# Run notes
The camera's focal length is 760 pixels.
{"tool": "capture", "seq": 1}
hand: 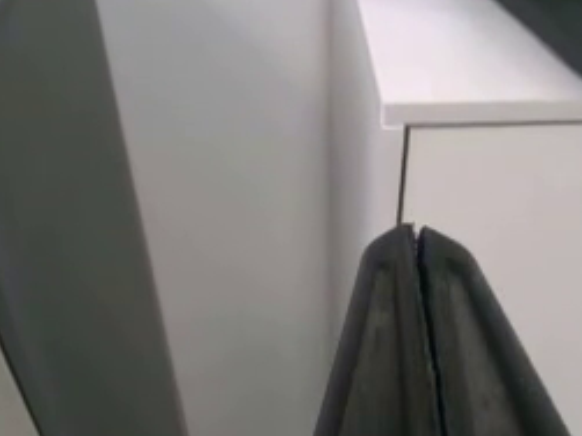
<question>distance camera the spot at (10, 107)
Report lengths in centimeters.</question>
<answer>43.0</answer>
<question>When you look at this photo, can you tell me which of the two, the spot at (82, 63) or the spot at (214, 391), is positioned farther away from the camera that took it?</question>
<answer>spot at (214, 391)</answer>
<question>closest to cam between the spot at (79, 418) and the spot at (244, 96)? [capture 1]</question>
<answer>spot at (79, 418)</answer>
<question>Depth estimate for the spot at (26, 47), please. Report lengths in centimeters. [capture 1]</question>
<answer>46.1</answer>
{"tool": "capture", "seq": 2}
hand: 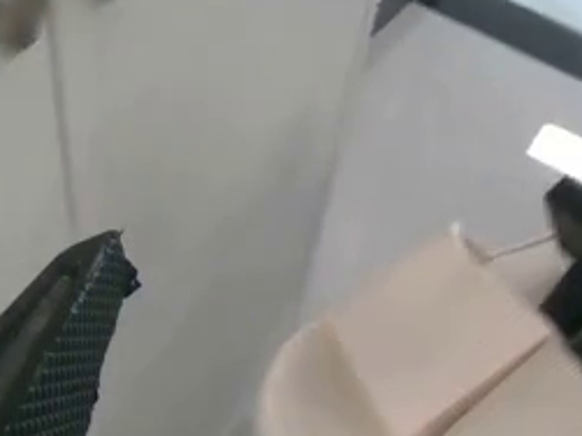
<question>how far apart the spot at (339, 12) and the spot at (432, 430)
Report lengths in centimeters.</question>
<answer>28.9</answer>
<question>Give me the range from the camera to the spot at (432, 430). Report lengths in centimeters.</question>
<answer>29.1</answer>
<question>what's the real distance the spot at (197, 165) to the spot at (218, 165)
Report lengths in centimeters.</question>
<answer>2.5</answer>
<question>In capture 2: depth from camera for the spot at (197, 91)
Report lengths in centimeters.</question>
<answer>37.3</answer>
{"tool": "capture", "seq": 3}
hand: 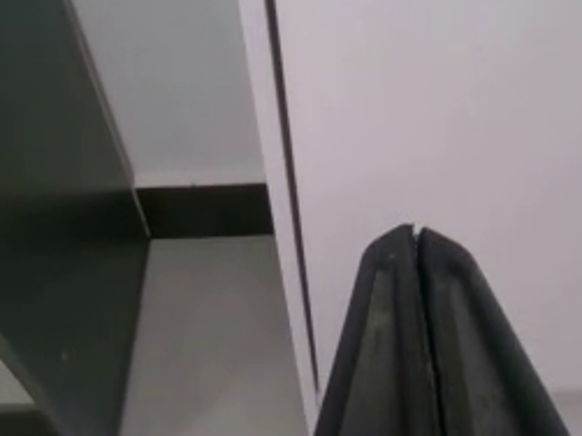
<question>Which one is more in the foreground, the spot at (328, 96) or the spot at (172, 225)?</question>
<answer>spot at (328, 96)</answer>
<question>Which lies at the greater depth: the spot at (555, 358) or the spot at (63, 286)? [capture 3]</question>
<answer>spot at (63, 286)</answer>
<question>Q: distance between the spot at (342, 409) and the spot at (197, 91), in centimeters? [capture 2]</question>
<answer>16.6</answer>
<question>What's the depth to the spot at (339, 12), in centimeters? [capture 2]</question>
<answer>48.6</answer>
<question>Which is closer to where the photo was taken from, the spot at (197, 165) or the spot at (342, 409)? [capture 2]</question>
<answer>spot at (342, 409)</answer>
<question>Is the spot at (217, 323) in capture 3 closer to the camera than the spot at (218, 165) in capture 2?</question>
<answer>no</answer>
